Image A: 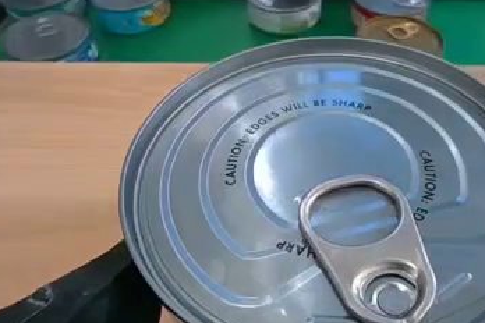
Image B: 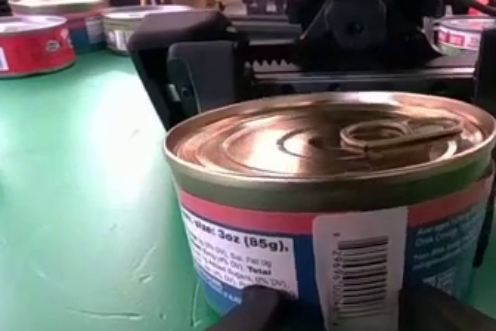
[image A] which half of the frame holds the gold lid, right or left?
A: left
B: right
B
